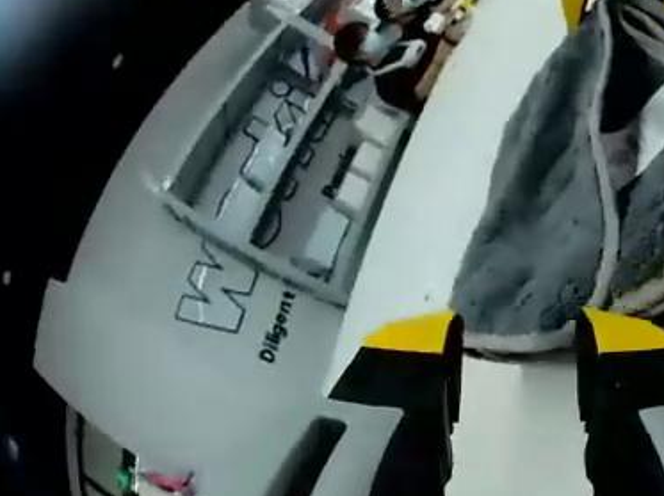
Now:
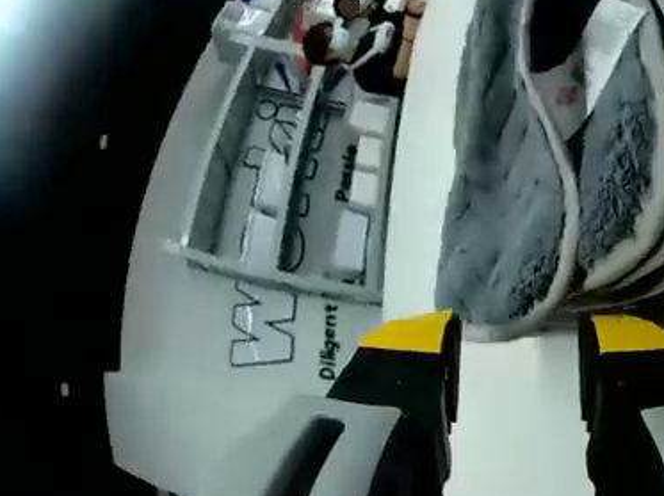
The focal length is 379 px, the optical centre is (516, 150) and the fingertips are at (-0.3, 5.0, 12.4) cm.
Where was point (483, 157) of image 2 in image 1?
[527, 191]
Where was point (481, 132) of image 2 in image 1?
[529, 169]
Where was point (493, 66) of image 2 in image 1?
[550, 115]
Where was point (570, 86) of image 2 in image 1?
[624, 149]
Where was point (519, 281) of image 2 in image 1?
[557, 300]
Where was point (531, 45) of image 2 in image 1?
[602, 109]
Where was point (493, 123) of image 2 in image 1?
[541, 164]
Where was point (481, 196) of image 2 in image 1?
[518, 224]
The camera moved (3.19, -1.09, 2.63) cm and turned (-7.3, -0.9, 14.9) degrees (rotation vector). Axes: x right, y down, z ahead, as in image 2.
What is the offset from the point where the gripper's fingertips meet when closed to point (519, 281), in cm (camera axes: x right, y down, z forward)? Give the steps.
Match in image 1: (557, 300)
Lens distortion: too large to triangulate
Depth ≈ 11.2 cm
Right of the camera ≈ 0.1 cm
Down from the camera ≈ 4.1 cm
Offset = (right, down, depth) − fingertips = (0.1, 4.1, 11.2) − (-0.3, 5.0, 12.4) = (0.4, -0.9, -1.2) cm
Would closing now pinch that exact spot? yes
